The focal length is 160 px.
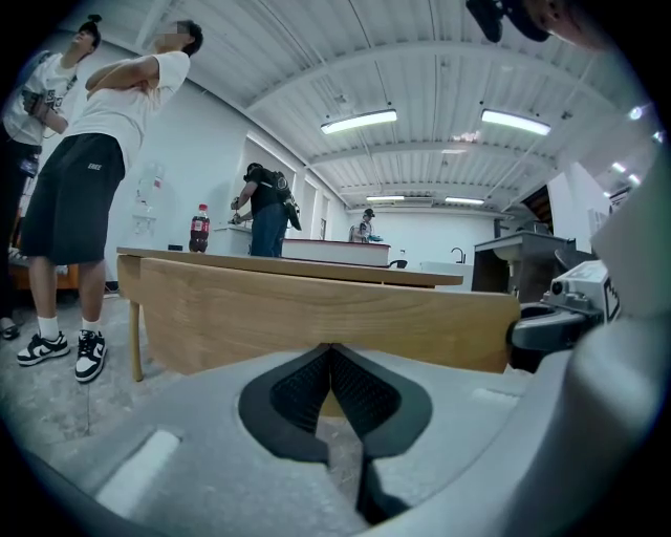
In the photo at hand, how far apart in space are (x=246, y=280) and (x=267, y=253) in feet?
5.54

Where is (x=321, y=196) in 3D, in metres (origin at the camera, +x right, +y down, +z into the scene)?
(-0.347, -2.078, 4.522)

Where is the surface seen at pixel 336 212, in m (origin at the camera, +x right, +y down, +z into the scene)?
(0.107, -1.841, 5.287)

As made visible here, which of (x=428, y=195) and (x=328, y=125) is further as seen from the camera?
(x=428, y=195)

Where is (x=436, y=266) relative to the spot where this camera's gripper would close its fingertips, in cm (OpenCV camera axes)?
(129.3, -3.9, 167.1)

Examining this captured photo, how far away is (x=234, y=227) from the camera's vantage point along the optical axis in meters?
1.68

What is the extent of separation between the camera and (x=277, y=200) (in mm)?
1650

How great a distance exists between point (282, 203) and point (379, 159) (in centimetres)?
291.8

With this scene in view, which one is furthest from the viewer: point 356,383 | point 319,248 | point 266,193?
point 266,193

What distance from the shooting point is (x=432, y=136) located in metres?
2.18

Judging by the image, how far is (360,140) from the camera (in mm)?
2699

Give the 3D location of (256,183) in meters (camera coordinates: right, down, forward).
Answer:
(-0.874, -0.947, 1.589)

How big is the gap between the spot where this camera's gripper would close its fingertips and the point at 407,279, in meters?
0.12

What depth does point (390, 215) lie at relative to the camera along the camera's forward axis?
514.1 centimetres

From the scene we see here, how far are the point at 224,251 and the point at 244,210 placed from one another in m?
0.98

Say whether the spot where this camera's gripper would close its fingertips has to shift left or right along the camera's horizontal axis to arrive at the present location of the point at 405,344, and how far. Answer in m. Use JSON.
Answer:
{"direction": "right", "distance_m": 0.040}

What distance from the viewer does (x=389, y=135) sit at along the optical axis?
2.44m

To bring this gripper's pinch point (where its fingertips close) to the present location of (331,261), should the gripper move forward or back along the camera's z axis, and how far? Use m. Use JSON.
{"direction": "forward", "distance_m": 0.259}

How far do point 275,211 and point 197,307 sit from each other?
1741mm

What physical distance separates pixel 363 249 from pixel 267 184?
1761 millimetres

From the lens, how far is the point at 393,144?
2.60m

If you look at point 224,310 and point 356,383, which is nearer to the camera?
point 356,383

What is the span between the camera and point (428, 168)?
3214mm

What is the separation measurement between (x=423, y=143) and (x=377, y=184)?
205.7 centimetres

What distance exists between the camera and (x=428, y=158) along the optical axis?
2.87 m

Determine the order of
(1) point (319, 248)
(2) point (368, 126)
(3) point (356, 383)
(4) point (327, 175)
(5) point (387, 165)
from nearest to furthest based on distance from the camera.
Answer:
1. (3) point (356, 383)
2. (1) point (319, 248)
3. (2) point (368, 126)
4. (5) point (387, 165)
5. (4) point (327, 175)

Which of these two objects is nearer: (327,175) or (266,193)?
(266,193)
